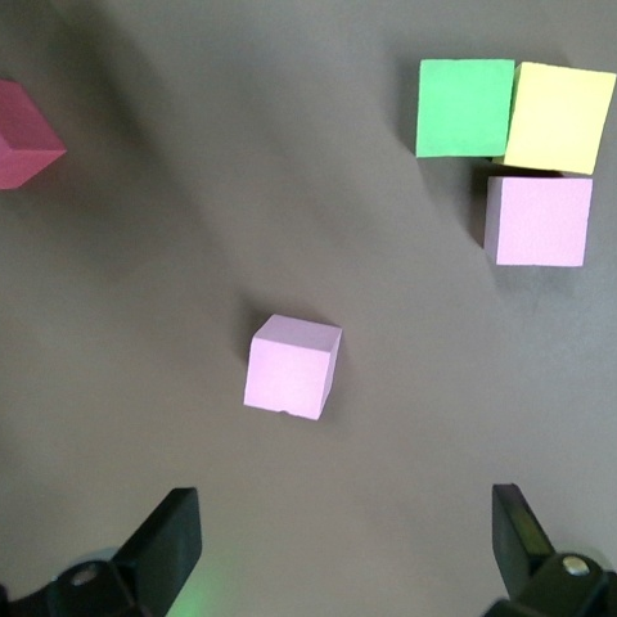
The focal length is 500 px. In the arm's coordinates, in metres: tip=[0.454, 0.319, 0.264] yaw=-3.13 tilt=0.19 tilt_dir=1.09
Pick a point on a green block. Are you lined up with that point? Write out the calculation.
Green block: pixel (463, 115)
Where the gripper would land: (391, 292)
Gap right in the image ≈ 0.052 m
Gap up in the image ≈ 0.134 m
Image right, in the arm's axes = (cos(yaw), sin(yaw)) = (cos(-3.13), sin(-3.13)) = (-1.000, -0.012)
Image up, in the arm's axes = (-sin(yaw), cos(yaw)) = (0.012, -1.000)
Move = gap right × image right + gap up × image up = 0.052 × (-1.000, -0.012) + 0.134 × (0.012, -1.000) = (-0.050, -0.135) m
Target = tip + move = (0.454, 0.319) + (-0.050, -0.135) = (0.404, 0.184) m
Distance to move = √((-0.050)² + (-0.135)²) = 0.144 m
Lined up (within 0.02 m)? 0.144 ≥ 0.02, so no
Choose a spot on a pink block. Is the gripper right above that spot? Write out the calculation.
Pink block: pixel (12, 144)
Where the gripper would land: (391, 292)
Gap right in the image ≈ -0.267 m
Gap up in the image ≈ 0.122 m
Image right, in the arm's axes = (cos(yaw), sin(yaw)) = (cos(-3.13), sin(-3.13)) = (-1.000, -0.012)
Image up, in the arm's axes = (-sin(yaw), cos(yaw)) = (0.012, -1.000)
Move = gap right × image right + gap up × image up = -0.267 × (-1.000, -0.012) + 0.122 × (0.012, -1.000) = (0.268, -0.119) m
Target = tip + move = (0.454, 0.319) + (0.268, -0.119) = (0.722, 0.200) m
Distance to move = √(0.268² + (-0.119)²) = 0.293 m
Lined up (within 0.02 m)? 0.293 ≥ 0.02, so no
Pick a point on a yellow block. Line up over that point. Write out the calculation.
Yellow block: pixel (561, 103)
Where the gripper would land: (391, 292)
Gap right in the image ≈ 0.114 m
Gap up in the image ≈ 0.141 m
Image right, in the arm's axes = (cos(yaw), sin(yaw)) = (cos(-3.13), sin(-3.13)) = (-1.000, -0.012)
Image up, in the arm's axes = (-sin(yaw), cos(yaw)) = (0.012, -1.000)
Move = gap right × image right + gap up × image up = 0.114 × (-1.000, -0.012) + 0.141 × (0.012, -1.000) = (-0.112, -0.142) m
Target = tip + move = (0.454, 0.319) + (-0.112, -0.142) = (0.342, 0.177) m
Distance to move = √((-0.112)² + (-0.142)²) = 0.181 m
Lined up already (within 0.02 m)? 0.181 ≥ 0.02, so no
